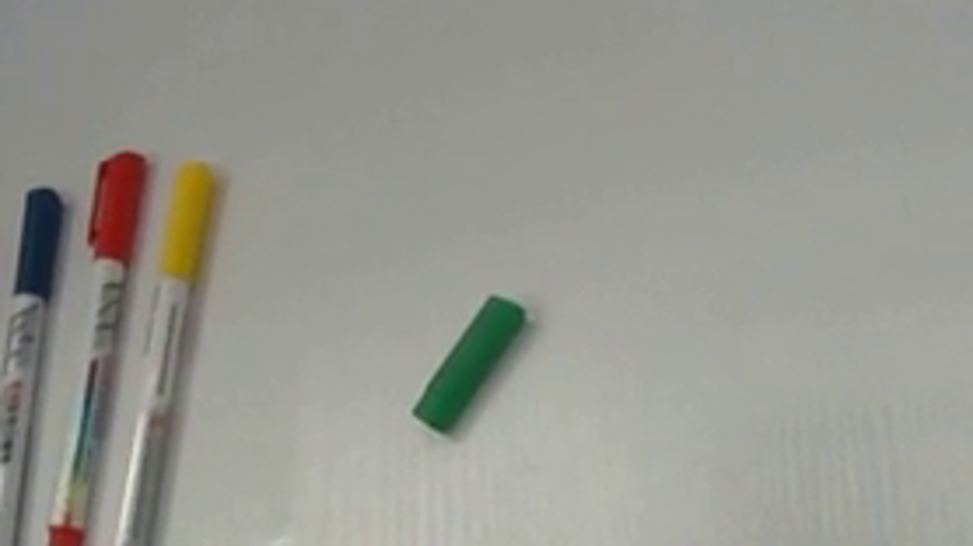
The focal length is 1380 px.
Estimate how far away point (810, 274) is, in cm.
35.8
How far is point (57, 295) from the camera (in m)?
0.471
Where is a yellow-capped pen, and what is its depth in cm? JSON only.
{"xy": [194, 180], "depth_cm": 45.3}
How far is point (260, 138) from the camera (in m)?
0.456
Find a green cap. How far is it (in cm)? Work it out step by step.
Position in the image: (498, 327)
Endpoints: (428, 426), (512, 301)
Apparent size = sqrt((512 - 428)**2 + (426 - 301)**2) = 151 px
True size ~ 4.2 cm
Distance from the camera = focal length * true size / apparent size = 1380 * 4.2 / 151 = 38.4 cm
